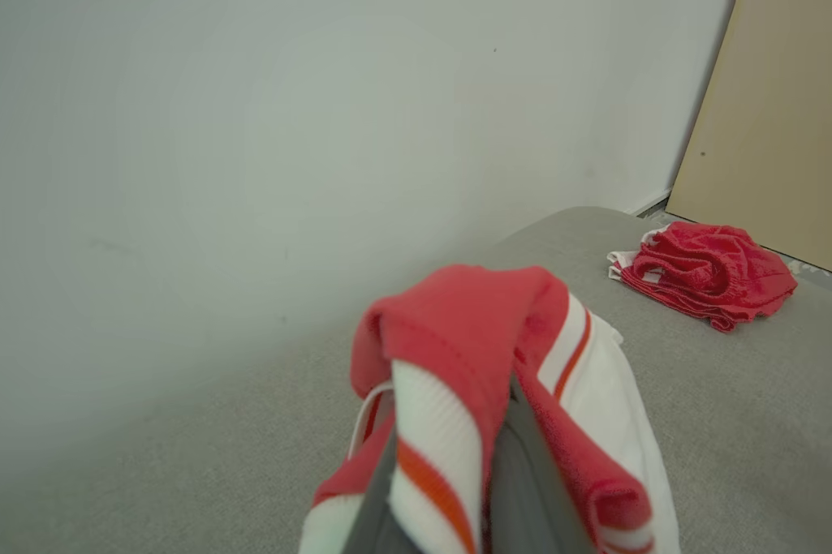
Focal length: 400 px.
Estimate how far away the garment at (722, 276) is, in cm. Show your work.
Real size: about 15.3 cm
Edge pixels: (643, 238), (781, 304)
Apparent size = sqrt((781 - 643)^2 + (304 - 238)^2) = 153 px
Distance = focal length * real size / apparent size = 400 * 15.3 / 153 = 40.0 cm
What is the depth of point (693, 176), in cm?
137.7
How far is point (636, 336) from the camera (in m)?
0.37
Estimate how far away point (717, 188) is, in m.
1.35
